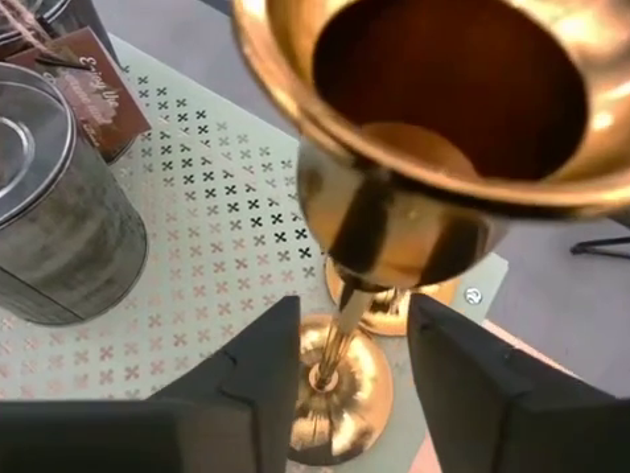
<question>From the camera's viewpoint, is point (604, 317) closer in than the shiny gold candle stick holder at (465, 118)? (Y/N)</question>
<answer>N</answer>
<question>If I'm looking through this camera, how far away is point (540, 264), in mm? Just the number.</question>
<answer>1288</answer>
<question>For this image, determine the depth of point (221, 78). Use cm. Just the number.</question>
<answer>155.4</answer>
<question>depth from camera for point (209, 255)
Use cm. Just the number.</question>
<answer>22.7</answer>
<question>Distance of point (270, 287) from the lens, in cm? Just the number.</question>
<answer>22.2</answer>
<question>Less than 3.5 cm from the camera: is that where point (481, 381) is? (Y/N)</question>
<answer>N</answer>
